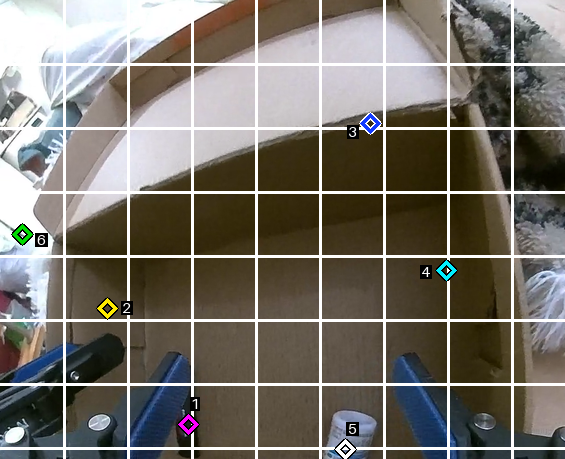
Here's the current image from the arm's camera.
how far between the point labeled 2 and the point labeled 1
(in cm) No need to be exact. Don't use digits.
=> twelve centimetres
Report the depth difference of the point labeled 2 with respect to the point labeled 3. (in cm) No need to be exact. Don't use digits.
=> thirteen centimetres
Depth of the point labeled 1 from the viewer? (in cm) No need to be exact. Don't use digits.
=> twenty-one centimetres
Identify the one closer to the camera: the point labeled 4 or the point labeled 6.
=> the point labeled 4
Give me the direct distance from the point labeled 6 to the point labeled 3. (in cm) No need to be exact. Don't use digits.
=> two hundred seventy-nine centimetres
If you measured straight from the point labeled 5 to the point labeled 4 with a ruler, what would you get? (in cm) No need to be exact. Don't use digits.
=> twelve centimetres
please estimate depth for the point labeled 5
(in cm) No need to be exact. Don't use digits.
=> fifteen centimetres
